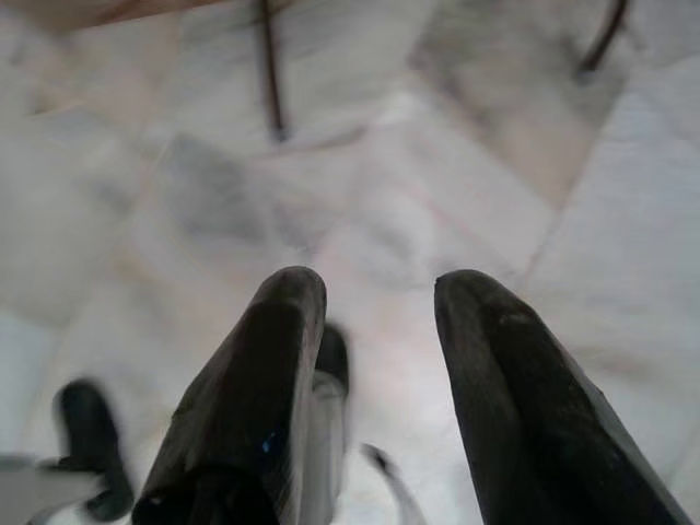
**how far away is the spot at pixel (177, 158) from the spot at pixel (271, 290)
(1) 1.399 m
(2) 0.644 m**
2

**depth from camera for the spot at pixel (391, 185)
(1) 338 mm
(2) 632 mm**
2

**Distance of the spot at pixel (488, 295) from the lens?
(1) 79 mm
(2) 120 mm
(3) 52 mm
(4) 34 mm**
1

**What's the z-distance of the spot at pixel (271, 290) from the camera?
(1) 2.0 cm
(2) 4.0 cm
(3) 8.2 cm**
3

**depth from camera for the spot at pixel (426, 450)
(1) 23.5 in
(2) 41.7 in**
1

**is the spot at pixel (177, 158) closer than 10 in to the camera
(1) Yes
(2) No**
2

